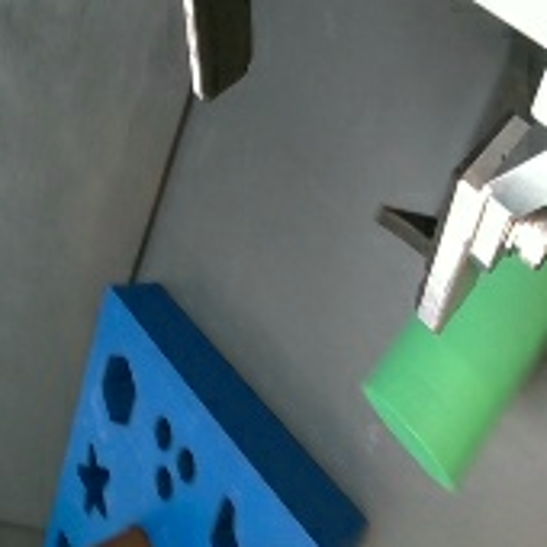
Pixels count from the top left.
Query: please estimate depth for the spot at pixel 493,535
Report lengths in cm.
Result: 26.9 centimetres from the camera.
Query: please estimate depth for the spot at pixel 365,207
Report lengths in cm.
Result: 31.4 centimetres from the camera.
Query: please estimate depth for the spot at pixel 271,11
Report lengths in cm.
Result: 35.7 centimetres from the camera.
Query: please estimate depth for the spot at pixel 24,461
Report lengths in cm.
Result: 49.9 centimetres from the camera.
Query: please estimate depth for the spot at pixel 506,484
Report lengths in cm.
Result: 26.4 centimetres from the camera.
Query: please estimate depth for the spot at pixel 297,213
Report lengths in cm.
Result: 34.5 centimetres from the camera.
